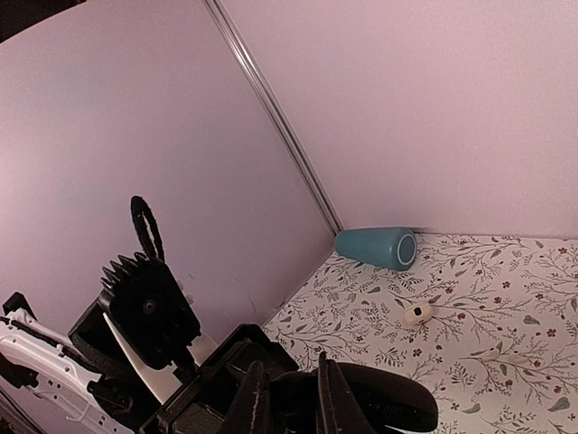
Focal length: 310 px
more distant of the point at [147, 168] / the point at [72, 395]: The point at [147, 168]
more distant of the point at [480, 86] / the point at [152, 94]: The point at [152, 94]
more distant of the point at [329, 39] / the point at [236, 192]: The point at [236, 192]
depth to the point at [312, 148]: 84.4 centimeters
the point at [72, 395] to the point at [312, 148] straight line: 78.8 centimeters
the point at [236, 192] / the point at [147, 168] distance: 23.4 centimeters
